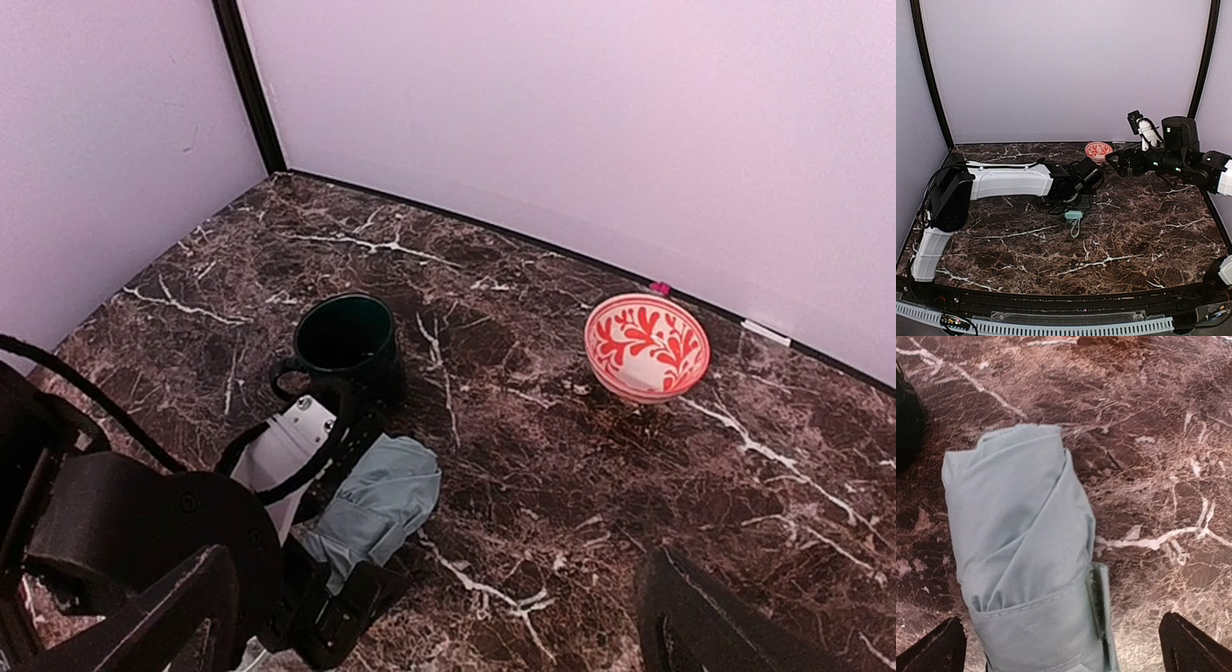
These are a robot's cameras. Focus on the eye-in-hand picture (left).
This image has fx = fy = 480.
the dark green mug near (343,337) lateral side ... Left.
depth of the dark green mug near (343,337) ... 44.7 centimeters.
